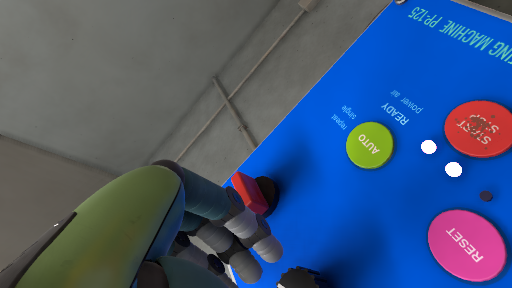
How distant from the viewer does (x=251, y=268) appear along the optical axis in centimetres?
19.2

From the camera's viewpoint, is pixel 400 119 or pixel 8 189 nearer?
pixel 400 119

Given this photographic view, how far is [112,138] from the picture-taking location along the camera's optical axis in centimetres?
226.5

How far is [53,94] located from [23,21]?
0.418 m

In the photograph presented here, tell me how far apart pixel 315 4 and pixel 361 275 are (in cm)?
184.9

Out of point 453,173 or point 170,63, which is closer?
point 453,173

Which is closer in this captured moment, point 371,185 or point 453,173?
point 453,173

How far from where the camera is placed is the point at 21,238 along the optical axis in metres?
1.602

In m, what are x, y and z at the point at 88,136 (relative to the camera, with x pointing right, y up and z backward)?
(-1.078, 0.048, -2.195)

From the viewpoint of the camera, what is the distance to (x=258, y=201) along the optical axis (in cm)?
24.6

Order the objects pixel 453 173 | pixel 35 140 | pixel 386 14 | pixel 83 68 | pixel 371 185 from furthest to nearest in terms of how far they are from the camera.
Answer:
pixel 35 140
pixel 83 68
pixel 386 14
pixel 371 185
pixel 453 173

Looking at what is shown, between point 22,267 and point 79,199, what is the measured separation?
2214mm

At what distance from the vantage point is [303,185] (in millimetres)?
248

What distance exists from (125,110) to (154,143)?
1.085 feet

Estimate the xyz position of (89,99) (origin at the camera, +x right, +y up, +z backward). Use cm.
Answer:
(-100.3, 26.8, -205.5)

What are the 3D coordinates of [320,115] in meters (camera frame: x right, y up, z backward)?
(0.050, 0.022, -0.264)

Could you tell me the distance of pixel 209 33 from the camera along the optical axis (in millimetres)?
2075

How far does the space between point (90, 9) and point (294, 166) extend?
189.7 centimetres

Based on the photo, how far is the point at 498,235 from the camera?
15.6 cm

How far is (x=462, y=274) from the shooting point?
0.160 metres

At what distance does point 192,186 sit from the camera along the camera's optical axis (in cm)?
14.8

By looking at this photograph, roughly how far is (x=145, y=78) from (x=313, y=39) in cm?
104.6

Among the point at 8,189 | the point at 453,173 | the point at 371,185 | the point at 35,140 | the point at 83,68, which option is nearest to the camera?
the point at 453,173
